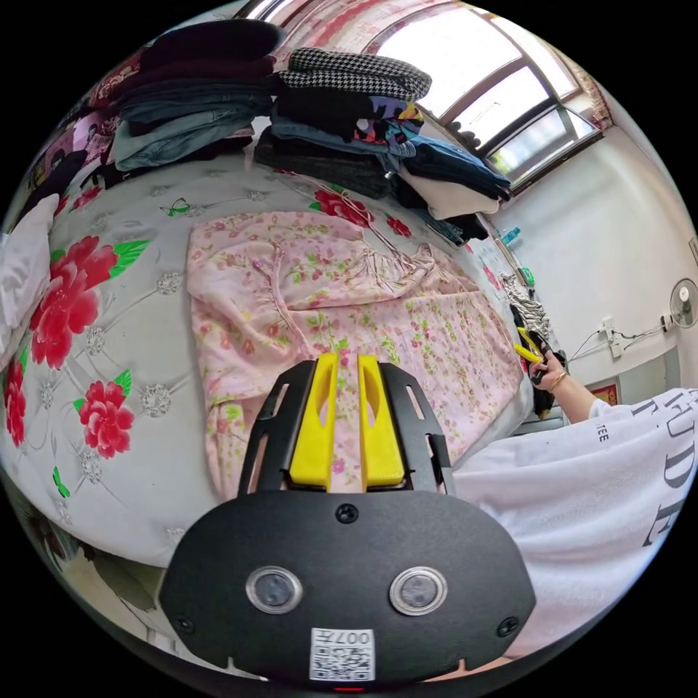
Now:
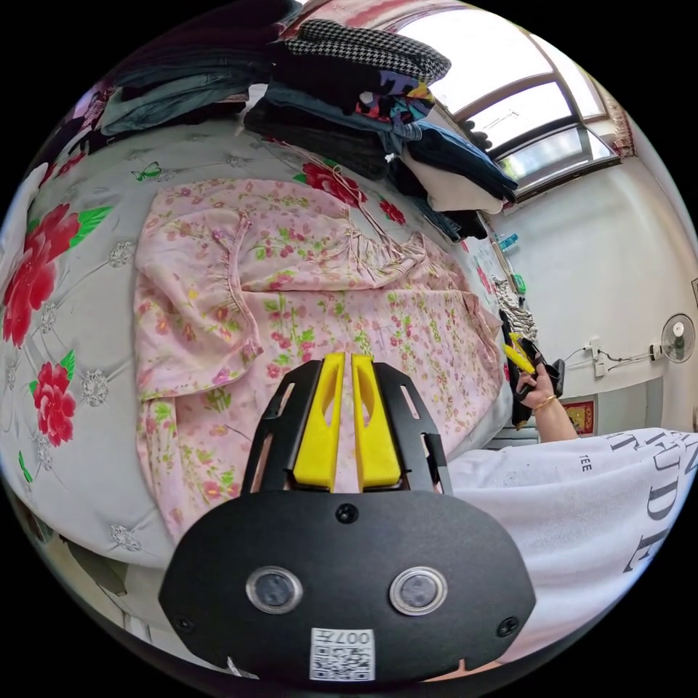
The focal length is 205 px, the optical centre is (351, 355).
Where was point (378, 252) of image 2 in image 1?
[392, 266]
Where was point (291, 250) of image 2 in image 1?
[321, 273]
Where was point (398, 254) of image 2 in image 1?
[409, 266]
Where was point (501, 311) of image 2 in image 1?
[512, 306]
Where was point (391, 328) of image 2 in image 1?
[411, 332]
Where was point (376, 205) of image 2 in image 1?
[384, 222]
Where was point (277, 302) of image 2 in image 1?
[317, 317]
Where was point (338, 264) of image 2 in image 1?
[360, 281]
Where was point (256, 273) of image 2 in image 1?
[295, 294]
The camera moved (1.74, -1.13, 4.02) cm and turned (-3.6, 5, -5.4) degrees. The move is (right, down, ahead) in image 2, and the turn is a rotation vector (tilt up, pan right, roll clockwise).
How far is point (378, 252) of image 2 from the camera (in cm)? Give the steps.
Match in image 1: (392, 266)
Lens distortion: too large to triangulate
Estimated depth ≈ 31.4 cm
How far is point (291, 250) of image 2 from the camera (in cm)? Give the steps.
Match in image 1: (321, 273)
Lens distortion: too large to triangulate
Estimated depth ≈ 22.3 cm
